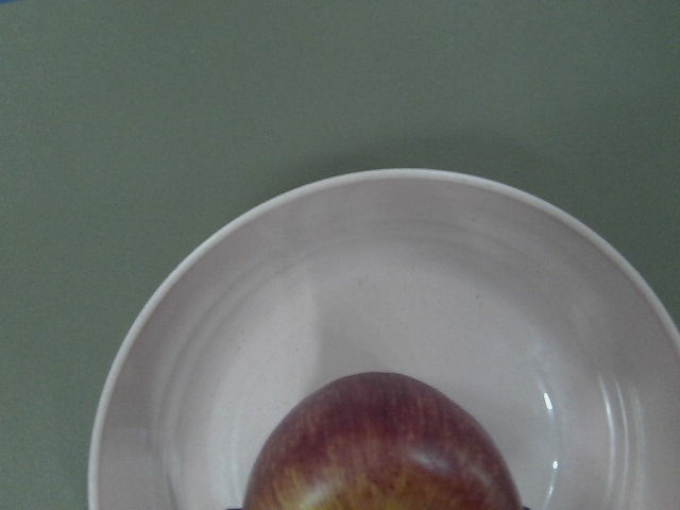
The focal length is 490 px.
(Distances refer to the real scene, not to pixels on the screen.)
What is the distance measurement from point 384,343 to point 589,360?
74 mm

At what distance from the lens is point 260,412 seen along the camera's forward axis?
179 millimetres

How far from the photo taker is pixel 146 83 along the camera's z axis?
0.596 ft

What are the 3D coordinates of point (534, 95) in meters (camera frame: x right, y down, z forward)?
(0.073, -0.060, 0.184)

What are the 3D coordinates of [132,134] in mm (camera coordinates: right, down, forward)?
(-77, -45, 182)

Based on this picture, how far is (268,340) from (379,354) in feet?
0.134

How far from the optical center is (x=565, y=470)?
182mm

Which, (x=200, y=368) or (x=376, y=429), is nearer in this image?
(x=376, y=429)

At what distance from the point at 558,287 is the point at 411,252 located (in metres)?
0.053

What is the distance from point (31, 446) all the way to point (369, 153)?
0.167m

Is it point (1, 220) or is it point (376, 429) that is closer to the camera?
point (376, 429)

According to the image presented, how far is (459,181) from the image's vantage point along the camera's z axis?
0.524 feet

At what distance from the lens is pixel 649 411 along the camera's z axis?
0.563ft

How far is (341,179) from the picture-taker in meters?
0.158

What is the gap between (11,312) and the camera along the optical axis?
18.2 centimetres

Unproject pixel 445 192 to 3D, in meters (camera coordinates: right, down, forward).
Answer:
(0.035, -0.021, 0.164)

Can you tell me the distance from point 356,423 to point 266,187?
0.315ft

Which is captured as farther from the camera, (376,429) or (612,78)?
(612,78)

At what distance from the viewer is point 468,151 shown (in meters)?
0.184

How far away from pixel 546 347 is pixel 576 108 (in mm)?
90

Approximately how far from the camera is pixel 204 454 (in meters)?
0.178
